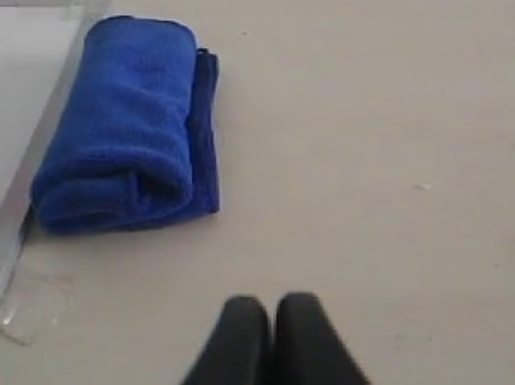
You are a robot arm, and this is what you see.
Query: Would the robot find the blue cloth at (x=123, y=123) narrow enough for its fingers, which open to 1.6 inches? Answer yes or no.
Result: no
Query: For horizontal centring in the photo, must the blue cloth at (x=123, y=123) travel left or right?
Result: right
